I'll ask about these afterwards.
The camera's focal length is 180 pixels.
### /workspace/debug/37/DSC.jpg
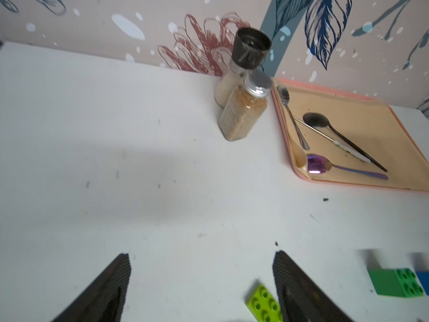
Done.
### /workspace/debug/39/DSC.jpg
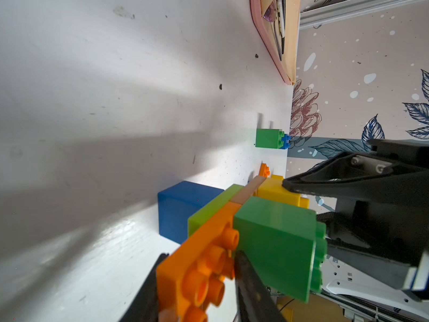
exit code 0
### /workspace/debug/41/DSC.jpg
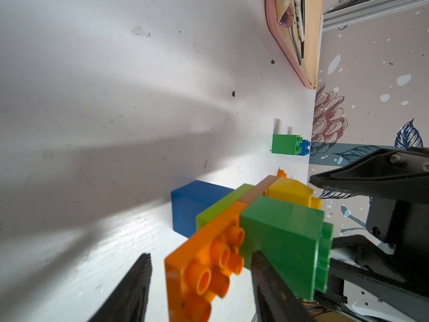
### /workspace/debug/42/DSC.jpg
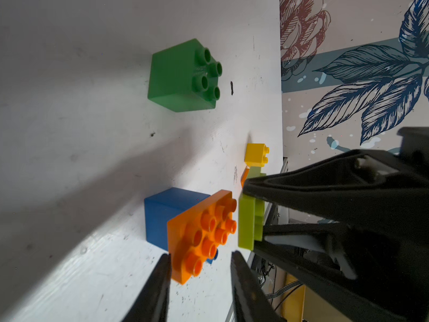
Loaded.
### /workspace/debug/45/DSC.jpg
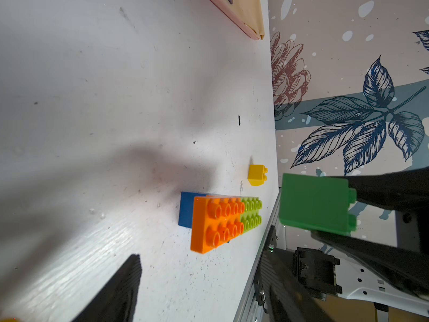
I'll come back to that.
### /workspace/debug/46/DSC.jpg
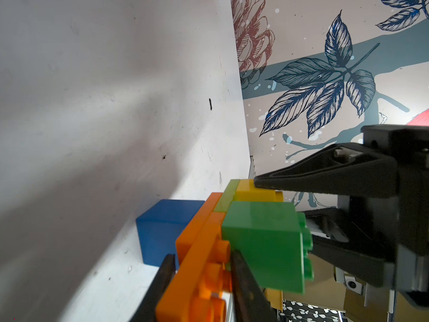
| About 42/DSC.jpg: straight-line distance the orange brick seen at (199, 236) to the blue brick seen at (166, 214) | 1.1 inches |
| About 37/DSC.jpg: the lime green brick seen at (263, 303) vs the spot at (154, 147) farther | The spot at (154, 147) |
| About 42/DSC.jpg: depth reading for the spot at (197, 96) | 4.4 inches |
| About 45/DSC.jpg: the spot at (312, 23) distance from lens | 22.4 inches |
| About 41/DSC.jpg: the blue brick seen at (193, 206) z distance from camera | 5.1 inches |
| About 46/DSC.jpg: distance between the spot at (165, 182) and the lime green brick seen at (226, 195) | 2.1 inches |
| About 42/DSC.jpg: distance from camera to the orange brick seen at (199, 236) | 4.2 inches |
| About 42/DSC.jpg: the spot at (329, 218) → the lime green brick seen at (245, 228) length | 1.7 inches |
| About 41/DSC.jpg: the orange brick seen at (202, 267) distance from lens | 3.0 inches |
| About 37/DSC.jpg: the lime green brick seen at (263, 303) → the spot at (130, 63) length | 18.1 inches |
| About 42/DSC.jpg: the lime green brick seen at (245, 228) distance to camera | 4.3 inches |
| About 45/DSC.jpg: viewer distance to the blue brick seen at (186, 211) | 7.1 inches |
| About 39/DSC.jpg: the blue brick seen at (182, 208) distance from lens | 4.8 inches |
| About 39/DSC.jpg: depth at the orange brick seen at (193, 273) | 2.6 inches |
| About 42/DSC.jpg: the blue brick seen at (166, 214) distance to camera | 4.7 inches |
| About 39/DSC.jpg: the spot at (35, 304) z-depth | 2.8 inches |
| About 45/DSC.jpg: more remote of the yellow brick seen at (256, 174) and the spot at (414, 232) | The yellow brick seen at (256, 174) |
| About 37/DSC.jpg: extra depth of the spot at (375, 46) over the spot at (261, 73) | 8.2 inches |
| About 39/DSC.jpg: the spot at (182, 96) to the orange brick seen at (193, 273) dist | 4.4 inches |
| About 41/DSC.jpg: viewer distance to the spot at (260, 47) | 9.6 inches |
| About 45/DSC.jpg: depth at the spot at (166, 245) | 6.5 inches |
